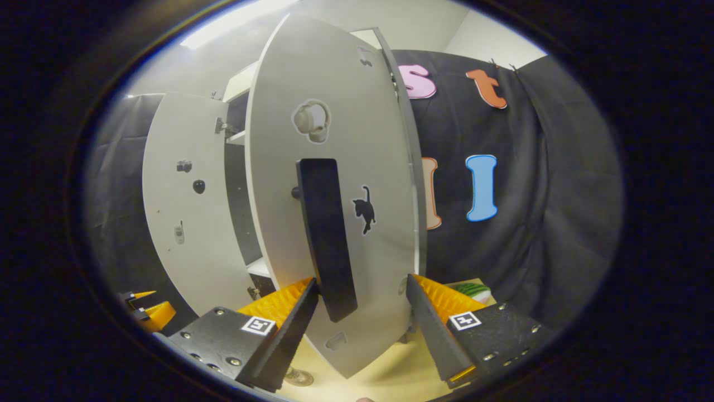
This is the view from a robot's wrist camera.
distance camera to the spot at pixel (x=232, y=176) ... 43.0cm
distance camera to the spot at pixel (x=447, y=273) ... 66.6cm
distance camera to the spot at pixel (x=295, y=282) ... 12.6cm
